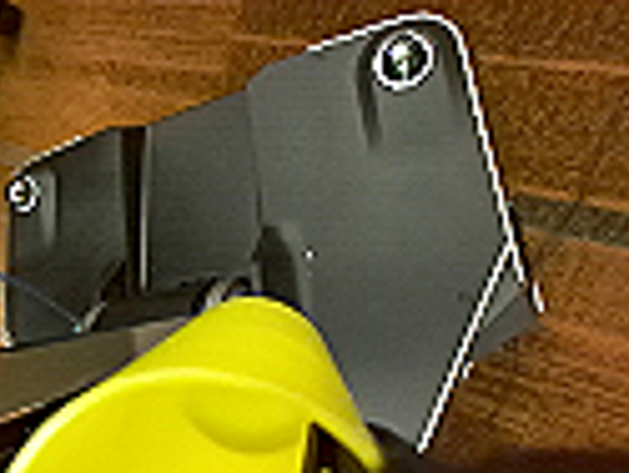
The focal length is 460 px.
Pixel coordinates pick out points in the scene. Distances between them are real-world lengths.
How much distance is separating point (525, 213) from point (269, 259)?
402mm

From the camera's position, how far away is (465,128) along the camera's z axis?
425 millimetres

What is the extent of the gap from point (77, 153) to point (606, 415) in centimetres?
78.4

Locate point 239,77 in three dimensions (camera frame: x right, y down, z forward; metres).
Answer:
(-0.139, -0.291, 0.823)

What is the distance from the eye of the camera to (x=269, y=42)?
2.644 feet

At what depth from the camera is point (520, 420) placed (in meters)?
0.66

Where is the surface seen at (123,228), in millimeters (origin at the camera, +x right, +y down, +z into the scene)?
(-240, -10, 553)

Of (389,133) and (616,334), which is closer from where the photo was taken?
(389,133)

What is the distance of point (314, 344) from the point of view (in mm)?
145

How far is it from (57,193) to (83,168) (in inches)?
2.13

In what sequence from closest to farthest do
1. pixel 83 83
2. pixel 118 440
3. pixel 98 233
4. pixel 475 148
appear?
pixel 118 440 < pixel 475 148 < pixel 98 233 < pixel 83 83

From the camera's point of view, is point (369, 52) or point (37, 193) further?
point (37, 193)

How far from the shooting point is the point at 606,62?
2.131 ft

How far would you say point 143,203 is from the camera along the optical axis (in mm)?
583

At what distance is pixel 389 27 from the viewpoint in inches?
17.79

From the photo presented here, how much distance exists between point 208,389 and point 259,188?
38.7cm

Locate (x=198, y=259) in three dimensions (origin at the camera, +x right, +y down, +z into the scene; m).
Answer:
(-0.142, 0.028, 0.548)

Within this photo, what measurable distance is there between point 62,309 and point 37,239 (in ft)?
0.46

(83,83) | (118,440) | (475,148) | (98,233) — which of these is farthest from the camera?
(83,83)

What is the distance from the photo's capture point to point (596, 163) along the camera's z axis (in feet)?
2.12

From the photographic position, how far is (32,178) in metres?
0.61

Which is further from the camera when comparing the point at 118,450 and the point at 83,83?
the point at 83,83

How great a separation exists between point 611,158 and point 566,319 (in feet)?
0.73
